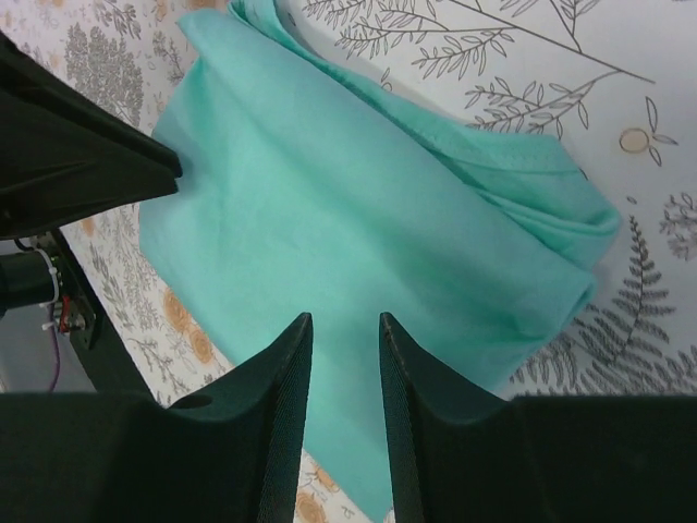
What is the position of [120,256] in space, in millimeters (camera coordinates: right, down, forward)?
(-218, -9, 405)

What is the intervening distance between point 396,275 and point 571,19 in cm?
11.2

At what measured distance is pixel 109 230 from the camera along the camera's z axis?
41.1 centimetres

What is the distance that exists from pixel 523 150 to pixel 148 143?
16.9 cm

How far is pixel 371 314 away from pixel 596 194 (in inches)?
3.84

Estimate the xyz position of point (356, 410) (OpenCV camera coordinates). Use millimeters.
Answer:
(3, 63, 186)

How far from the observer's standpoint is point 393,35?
0.630ft

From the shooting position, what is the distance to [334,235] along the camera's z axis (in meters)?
0.195

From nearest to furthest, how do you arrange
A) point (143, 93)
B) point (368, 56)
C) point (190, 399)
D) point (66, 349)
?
1. point (190, 399)
2. point (368, 56)
3. point (143, 93)
4. point (66, 349)

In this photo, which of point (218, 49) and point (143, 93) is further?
point (143, 93)

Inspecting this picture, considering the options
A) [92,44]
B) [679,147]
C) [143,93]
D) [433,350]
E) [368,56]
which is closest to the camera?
[679,147]

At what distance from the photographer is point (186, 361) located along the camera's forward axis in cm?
35.8

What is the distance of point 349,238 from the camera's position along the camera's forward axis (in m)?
0.190

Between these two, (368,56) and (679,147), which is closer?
(679,147)

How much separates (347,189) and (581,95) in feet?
0.302

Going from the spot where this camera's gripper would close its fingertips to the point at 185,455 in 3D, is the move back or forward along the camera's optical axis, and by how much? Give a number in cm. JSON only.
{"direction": "back", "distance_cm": 10.5}

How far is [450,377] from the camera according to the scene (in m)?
0.089

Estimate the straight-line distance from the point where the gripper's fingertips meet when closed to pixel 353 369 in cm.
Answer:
4.7

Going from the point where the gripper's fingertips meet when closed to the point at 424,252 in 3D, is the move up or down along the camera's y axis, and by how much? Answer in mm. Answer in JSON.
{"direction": "up", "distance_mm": 25}

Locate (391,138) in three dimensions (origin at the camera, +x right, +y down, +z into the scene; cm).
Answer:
(1.7, -5.0, 16.9)

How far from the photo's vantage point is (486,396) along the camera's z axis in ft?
0.254

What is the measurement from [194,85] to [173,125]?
2.5 cm

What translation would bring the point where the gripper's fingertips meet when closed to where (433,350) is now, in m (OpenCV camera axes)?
(0.036, 0.015, 0.023)

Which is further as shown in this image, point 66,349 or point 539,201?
point 66,349

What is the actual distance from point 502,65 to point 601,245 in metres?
0.078

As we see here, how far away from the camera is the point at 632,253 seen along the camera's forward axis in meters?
0.149

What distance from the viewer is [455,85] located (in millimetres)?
178
